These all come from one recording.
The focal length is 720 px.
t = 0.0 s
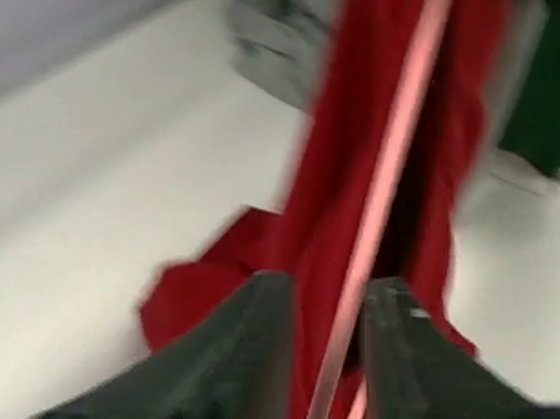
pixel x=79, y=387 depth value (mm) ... 501
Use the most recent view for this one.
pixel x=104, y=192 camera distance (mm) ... 604
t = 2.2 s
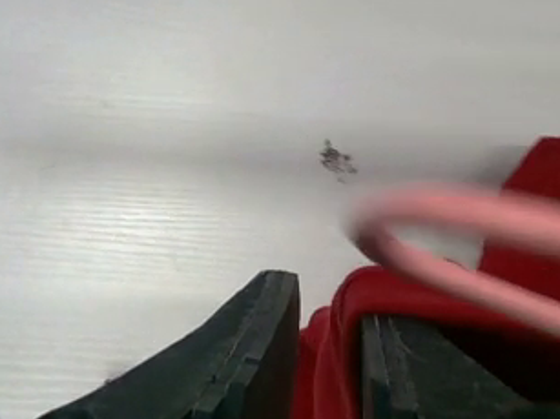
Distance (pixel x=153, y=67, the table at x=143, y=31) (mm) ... 20
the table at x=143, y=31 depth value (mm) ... 357
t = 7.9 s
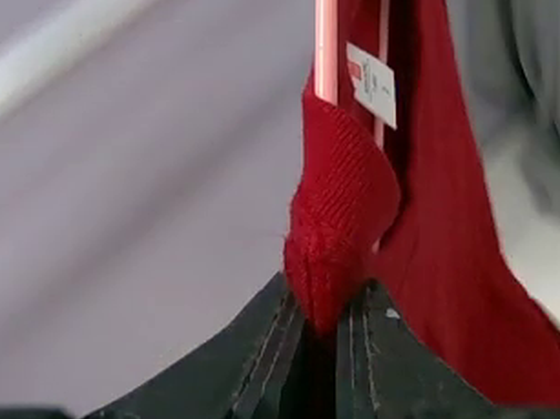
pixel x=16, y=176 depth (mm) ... 596
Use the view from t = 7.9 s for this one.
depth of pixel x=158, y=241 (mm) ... 705
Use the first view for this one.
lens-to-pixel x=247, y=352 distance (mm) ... 102
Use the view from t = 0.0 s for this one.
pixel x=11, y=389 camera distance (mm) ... 499
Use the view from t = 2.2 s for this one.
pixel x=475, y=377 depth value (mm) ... 88
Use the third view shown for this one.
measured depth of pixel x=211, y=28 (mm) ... 651
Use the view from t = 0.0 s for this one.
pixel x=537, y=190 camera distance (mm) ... 627
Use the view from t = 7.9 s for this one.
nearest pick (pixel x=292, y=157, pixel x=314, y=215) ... pixel x=314, y=215
